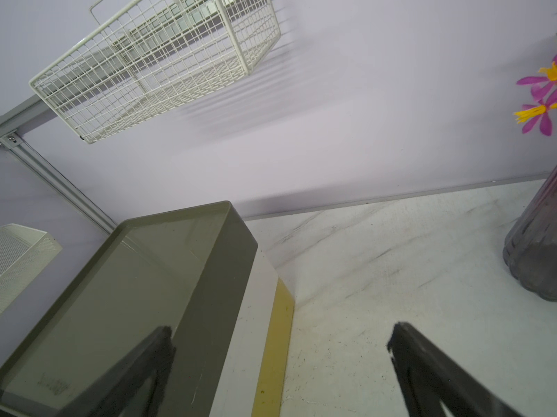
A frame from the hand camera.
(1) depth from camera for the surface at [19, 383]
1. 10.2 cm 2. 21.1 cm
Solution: 2
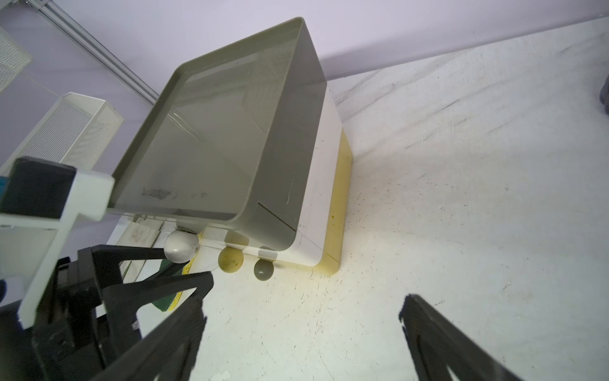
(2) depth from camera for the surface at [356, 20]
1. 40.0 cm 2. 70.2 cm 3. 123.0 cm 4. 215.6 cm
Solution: 1
